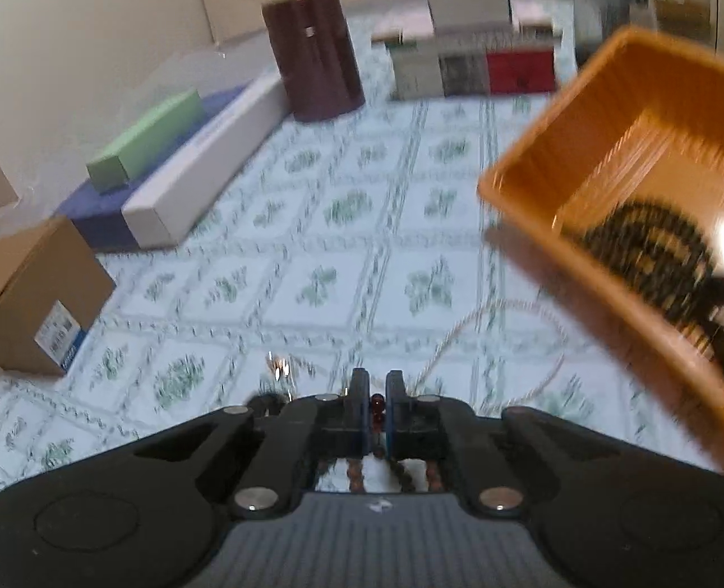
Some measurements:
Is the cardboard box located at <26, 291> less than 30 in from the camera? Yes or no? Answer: yes
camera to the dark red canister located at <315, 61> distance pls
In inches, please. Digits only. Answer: 19.4
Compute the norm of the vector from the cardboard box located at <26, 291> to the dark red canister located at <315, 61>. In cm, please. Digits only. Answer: 43.8
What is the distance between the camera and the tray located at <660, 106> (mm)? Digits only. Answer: 257
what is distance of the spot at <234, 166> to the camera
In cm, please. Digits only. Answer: 48.4
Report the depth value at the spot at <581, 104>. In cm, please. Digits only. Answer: 26.4
